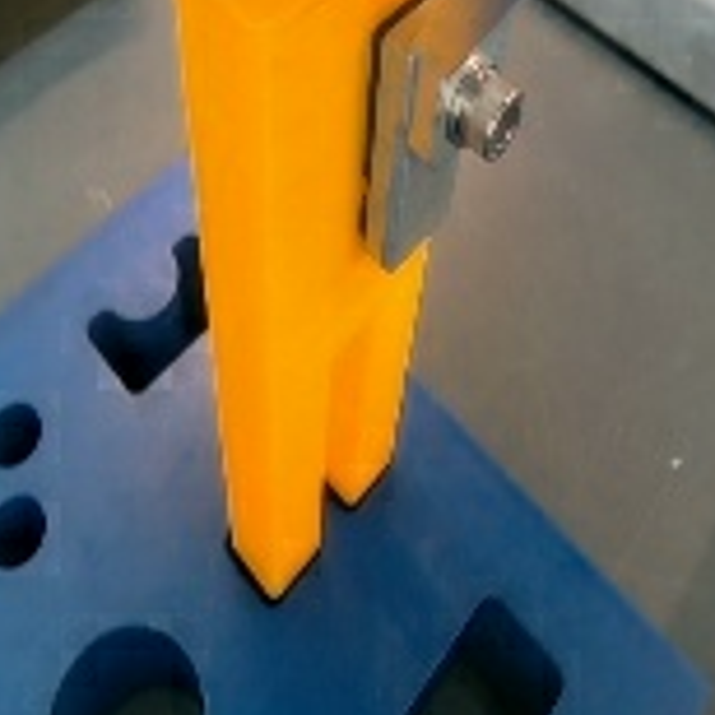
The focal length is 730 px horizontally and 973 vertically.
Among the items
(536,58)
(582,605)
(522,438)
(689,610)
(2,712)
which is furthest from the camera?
(536,58)

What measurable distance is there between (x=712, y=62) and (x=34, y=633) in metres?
0.377

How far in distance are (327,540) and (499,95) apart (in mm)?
138

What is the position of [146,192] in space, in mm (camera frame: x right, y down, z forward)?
(-83, -49, 280)

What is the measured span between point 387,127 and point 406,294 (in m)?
0.057

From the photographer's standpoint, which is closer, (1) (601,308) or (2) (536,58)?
(1) (601,308)

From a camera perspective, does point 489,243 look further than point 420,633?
Yes

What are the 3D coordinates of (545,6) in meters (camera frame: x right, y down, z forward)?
(0.110, -0.155, 0.429)

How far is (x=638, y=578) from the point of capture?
28.1cm

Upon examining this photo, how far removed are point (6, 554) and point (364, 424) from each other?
0.122 m

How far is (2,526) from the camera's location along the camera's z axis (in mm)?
223

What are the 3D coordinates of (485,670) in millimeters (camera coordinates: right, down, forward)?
(43, 79, 251)

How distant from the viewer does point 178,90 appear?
1.240 feet

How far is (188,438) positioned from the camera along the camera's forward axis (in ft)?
0.773

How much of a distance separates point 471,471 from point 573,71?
0.234 metres

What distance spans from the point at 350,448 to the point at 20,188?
0.226 m

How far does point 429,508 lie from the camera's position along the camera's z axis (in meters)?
0.232

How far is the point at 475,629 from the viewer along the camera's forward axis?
0.236 m

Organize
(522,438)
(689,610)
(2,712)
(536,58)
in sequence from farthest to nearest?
(536,58) > (522,438) > (689,610) > (2,712)

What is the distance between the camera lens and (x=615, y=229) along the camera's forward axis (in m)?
0.355

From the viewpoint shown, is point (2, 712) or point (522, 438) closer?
point (2, 712)

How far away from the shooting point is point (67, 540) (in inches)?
8.56

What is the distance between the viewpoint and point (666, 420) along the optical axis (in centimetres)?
31.1
